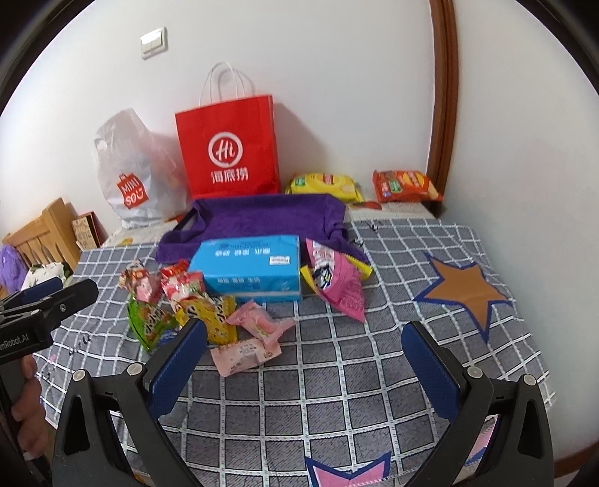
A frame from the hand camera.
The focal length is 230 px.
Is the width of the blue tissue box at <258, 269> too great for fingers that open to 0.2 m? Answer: no
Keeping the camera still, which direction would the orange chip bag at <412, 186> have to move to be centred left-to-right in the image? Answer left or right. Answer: left
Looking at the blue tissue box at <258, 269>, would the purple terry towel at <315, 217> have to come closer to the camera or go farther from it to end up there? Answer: closer
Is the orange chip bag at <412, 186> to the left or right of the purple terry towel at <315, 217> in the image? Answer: right
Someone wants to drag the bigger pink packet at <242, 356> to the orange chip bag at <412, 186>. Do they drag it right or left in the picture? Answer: right
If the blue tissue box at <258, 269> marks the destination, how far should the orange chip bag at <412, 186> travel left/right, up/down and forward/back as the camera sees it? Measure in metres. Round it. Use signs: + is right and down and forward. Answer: [-0.35, 0.20, -0.27]
